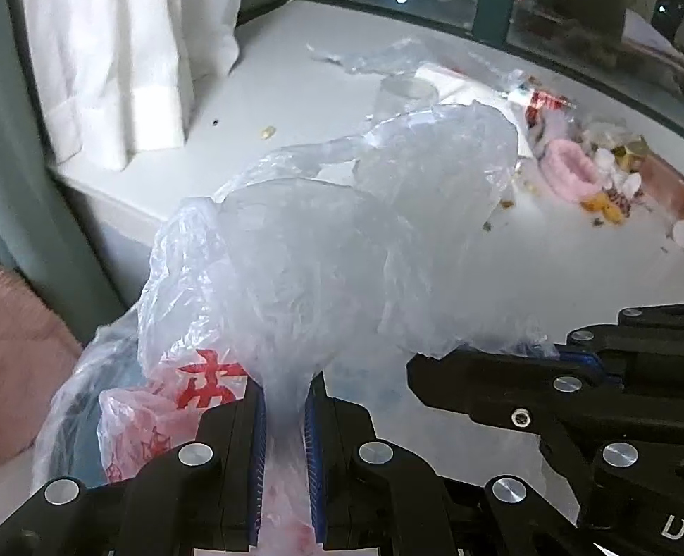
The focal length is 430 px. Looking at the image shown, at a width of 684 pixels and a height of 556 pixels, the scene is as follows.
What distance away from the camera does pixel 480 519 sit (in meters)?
0.07

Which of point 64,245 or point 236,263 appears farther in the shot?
point 64,245

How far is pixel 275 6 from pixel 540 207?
0.80 metres

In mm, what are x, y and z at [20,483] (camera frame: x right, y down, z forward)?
(-292, 200, 289)

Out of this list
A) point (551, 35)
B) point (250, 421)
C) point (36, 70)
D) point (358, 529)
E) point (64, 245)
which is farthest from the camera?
point (551, 35)

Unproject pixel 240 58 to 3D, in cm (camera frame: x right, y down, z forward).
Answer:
(-17.2, -39.2, 68.8)

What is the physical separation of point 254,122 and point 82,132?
0.23 m

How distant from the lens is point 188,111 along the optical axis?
53.0 centimetres

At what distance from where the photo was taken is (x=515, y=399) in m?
0.10

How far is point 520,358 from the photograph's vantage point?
105 mm

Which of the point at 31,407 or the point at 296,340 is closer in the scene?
the point at 296,340

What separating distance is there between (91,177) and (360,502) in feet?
1.74

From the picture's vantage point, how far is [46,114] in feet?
1.39

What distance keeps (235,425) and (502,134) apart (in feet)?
0.41

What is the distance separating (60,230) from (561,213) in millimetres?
663

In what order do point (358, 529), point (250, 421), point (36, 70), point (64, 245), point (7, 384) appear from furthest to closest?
point (64, 245)
point (36, 70)
point (7, 384)
point (250, 421)
point (358, 529)

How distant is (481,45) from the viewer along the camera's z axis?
841 millimetres

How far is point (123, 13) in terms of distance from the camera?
0.37m

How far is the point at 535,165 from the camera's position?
56.1cm

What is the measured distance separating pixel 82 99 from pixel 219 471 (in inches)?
20.16

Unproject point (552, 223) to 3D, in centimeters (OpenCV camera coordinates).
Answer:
(26.1, -6.4, 48.6)

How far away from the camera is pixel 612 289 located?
1.413 feet

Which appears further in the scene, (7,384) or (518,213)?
(518,213)
